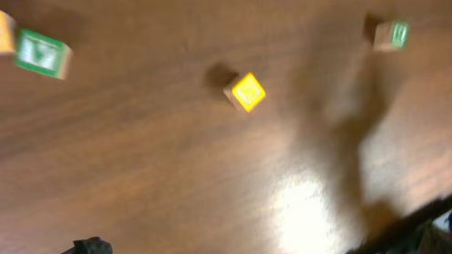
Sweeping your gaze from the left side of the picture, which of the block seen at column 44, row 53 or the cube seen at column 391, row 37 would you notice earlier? the block
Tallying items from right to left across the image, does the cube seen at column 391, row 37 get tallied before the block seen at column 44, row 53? yes
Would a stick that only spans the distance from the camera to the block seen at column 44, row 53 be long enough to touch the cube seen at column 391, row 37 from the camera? no
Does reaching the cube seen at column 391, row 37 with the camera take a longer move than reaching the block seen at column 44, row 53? yes
